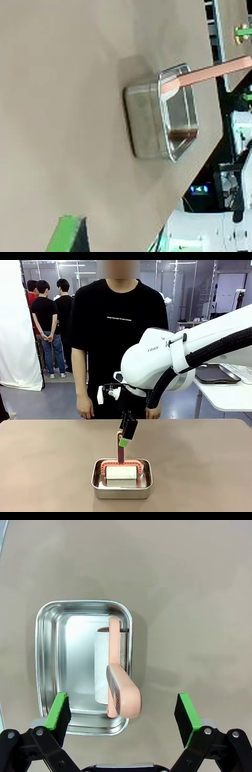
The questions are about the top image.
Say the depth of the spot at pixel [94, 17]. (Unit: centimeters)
Estimated at 56.9 cm.
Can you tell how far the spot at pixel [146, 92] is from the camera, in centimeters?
Maybe 62.2 cm.
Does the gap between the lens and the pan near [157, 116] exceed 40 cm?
yes
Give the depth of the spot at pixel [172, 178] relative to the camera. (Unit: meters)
The camera is 0.786 m from the spot at pixel [172, 178].
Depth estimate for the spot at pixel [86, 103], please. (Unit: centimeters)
Roughly 53.0 cm from the viewpoint.
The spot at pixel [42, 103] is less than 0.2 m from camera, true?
no
